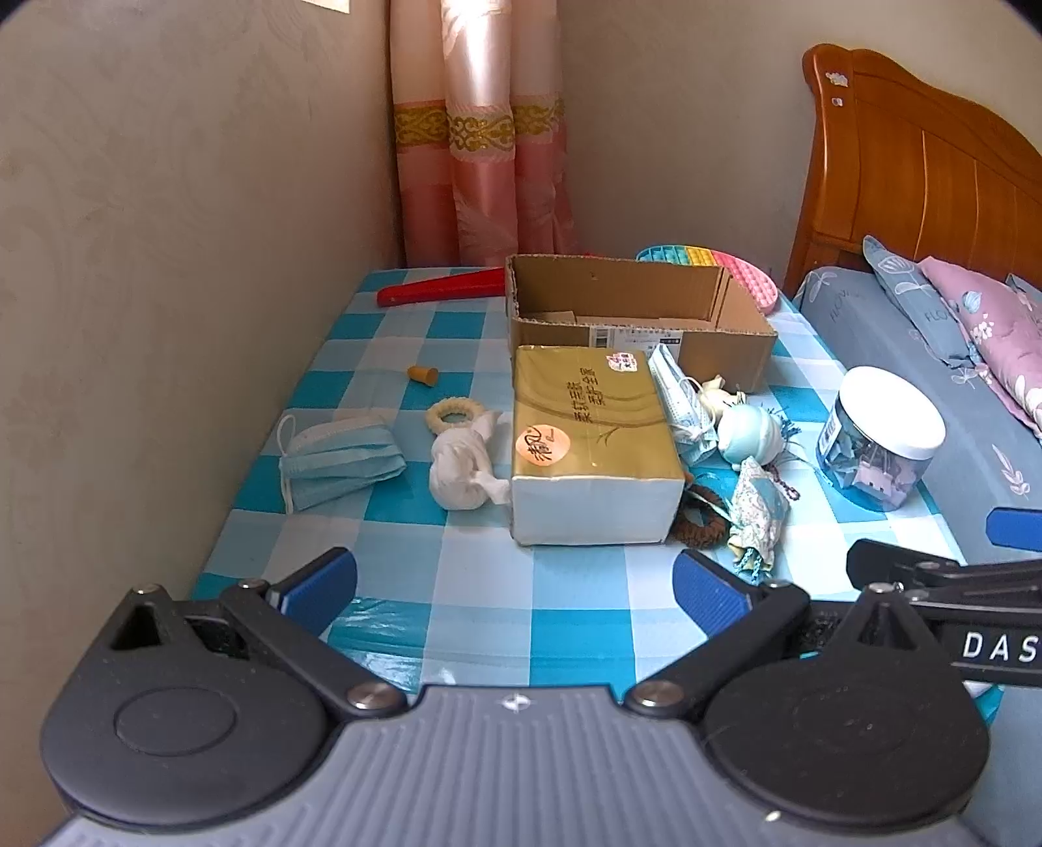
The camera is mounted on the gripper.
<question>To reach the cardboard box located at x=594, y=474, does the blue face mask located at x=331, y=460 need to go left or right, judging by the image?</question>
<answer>Right.</answer>
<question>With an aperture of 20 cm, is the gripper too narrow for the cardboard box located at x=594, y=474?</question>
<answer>No.</answer>
